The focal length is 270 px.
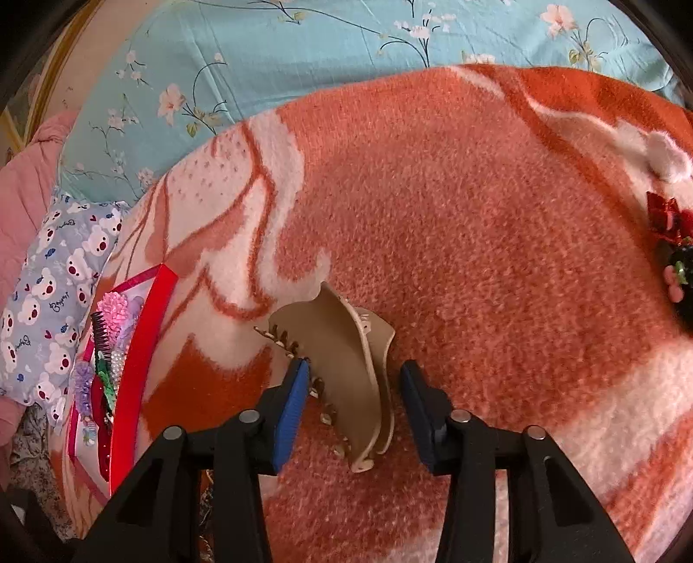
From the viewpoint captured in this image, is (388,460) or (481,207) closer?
(388,460)

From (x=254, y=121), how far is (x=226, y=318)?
0.243 m

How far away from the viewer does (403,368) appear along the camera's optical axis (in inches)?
4.31

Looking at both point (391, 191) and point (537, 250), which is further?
point (391, 191)

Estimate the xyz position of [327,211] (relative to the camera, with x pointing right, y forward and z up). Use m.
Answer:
(-0.021, 0.217, 0.072)

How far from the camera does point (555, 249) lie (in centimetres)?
11.1

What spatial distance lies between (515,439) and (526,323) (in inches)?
2.34

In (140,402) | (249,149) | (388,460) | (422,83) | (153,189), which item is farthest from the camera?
(153,189)

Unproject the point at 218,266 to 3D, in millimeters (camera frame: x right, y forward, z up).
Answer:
(-138, 250, 31)

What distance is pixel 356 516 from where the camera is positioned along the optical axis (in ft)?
0.302

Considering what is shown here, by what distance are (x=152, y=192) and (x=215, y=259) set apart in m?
0.286

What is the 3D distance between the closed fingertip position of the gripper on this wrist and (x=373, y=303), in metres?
0.045

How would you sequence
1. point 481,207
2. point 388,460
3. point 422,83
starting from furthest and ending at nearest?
point 422,83, point 481,207, point 388,460

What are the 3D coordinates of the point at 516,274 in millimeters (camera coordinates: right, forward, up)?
(85, 118, 11)

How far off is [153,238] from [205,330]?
253mm

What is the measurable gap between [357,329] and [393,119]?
233mm

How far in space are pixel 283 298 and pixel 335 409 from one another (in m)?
0.119

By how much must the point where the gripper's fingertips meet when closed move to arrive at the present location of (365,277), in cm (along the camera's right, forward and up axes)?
(0.8, 4.2, 4.8)

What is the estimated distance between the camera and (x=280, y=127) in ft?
0.832

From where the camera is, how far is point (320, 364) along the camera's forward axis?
12.2cm

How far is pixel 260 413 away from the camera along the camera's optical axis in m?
0.078

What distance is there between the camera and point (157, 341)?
22.6 centimetres

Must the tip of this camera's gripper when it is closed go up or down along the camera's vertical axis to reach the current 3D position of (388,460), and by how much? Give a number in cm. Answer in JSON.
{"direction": "down", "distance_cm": 3.7}

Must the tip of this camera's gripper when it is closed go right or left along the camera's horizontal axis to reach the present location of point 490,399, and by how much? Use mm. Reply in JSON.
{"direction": "right", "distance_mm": 58}

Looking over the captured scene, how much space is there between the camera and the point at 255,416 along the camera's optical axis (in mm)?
76

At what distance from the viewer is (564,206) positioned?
0.117 m

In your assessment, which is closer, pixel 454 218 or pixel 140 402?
pixel 454 218
